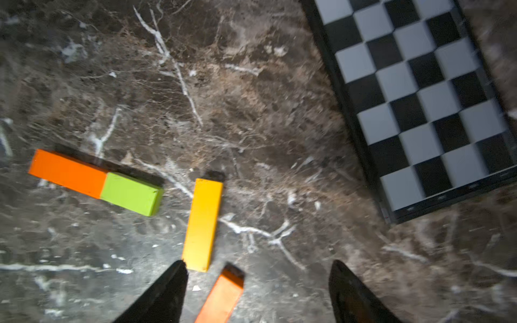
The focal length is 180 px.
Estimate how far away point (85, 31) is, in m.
0.230
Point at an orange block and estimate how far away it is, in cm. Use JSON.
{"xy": [54, 167], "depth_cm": 20.5}
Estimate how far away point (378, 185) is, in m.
0.183
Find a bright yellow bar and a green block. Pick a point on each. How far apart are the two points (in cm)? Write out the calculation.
Bright yellow bar: at (203, 210), depth ~ 19.7 cm
Green block: at (126, 192), depth ~ 20.0 cm
Offset in the image plane ~ 8.8 cm
Depth offset = 20.0 - 19.7 = 0.3 cm
Straight-line distance = sqrt(offset in the image plane**2 + depth offset**2) = sqrt(8.8**2 + 0.3**2) = 8.8 cm
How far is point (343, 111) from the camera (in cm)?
21.1
